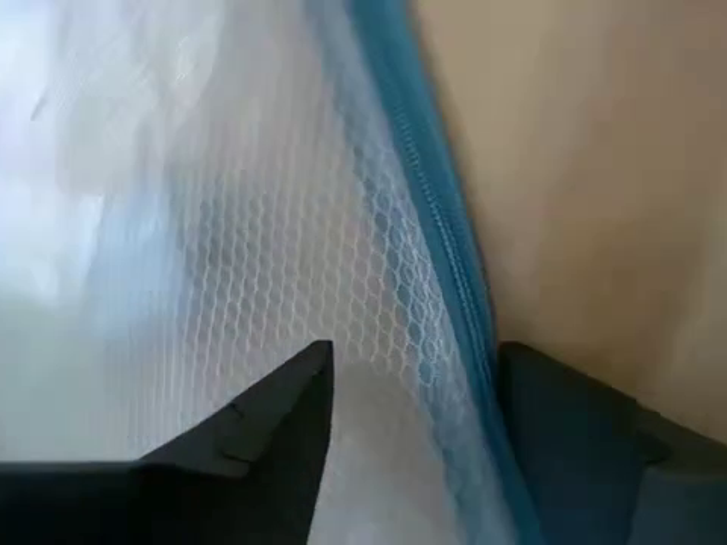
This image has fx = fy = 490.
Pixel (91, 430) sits 17.8 cm from the camera.
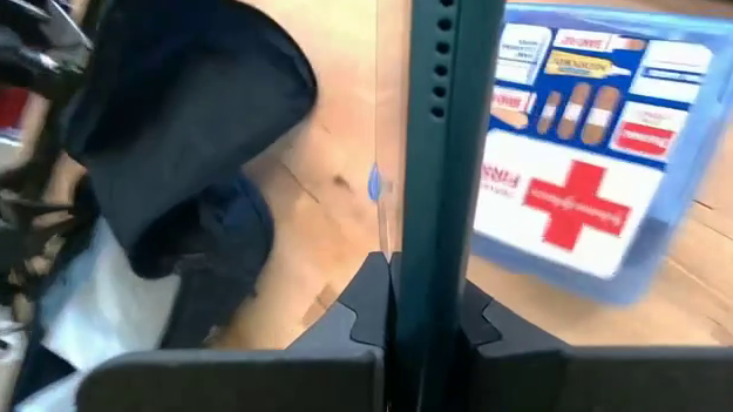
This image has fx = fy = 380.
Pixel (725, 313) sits 18.1 cm from the camera.
